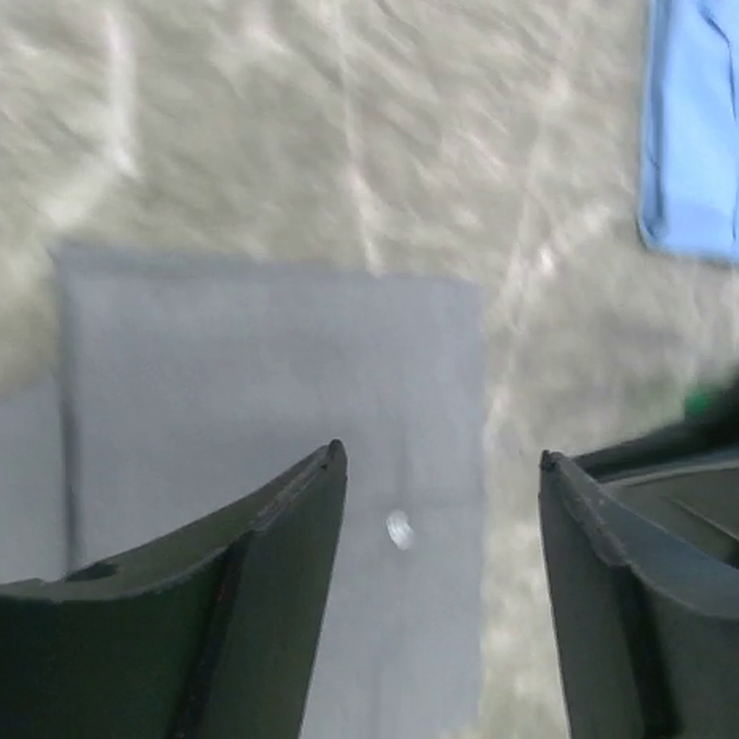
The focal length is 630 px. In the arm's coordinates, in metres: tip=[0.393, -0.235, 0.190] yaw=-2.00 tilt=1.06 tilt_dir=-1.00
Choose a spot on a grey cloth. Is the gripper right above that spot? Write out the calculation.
Grey cloth: at (209, 371)
Going straight down, the gripper lands at: (187, 409)
Gap right in the picture ≈ 0.010 m
Gap up in the picture ≈ 0.017 m
Picture right, in the arm's axes = (cos(yaw), sin(yaw)) = (cos(-2.00), sin(-2.00)) = (-0.416, -0.909)
Picture up, in the arm's axes = (-sin(yaw), cos(yaw)) = (0.909, -0.416)
Move = gap right · picture right + gap up · picture up = 0.010 · (-0.416, -0.909) + 0.017 · (0.909, -0.416) = (0.011, -0.016) m
Target = tip + move = (0.393, -0.235) + (0.011, -0.016) = (0.404, -0.251) m
Length of the move = √(0.011² + (-0.016)²) = 0.019 m
Lined up (within 0.02 m)? 0.019 < 0.02, so yes
